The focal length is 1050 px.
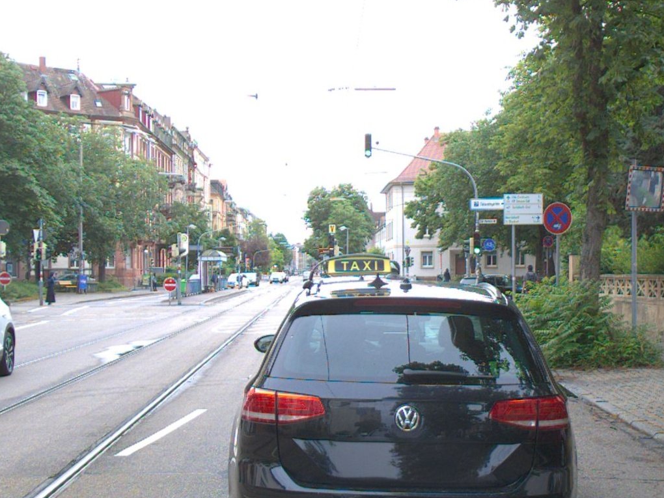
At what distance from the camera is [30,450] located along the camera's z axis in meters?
9.04

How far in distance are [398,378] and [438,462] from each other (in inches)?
15.8

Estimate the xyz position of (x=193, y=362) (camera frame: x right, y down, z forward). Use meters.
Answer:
(-2.39, 1.86, 18.16)

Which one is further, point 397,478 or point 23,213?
point 23,213

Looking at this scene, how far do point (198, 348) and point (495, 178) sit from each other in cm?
3782

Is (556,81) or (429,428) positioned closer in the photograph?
(429,428)

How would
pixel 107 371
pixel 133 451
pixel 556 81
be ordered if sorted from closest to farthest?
pixel 133 451
pixel 107 371
pixel 556 81

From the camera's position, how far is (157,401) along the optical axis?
41.2ft

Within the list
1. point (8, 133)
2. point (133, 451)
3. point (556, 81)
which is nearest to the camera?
point (133, 451)

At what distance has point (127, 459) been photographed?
28.0ft

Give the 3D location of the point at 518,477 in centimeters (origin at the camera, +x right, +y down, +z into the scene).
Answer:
(83, 97, 463)

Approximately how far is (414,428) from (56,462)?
15.4 ft

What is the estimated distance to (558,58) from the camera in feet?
60.9

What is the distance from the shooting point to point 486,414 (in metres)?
4.74

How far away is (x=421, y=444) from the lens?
4547 millimetres

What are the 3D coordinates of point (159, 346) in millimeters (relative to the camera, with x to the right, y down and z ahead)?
(-3614, 1953, 22209)

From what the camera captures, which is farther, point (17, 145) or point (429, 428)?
point (17, 145)

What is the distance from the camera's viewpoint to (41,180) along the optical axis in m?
66.2

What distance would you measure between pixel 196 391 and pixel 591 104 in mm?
9436

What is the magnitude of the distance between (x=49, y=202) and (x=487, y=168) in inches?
977

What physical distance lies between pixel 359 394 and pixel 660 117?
2016 cm

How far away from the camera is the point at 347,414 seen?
4.65 meters

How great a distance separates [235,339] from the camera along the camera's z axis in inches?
958
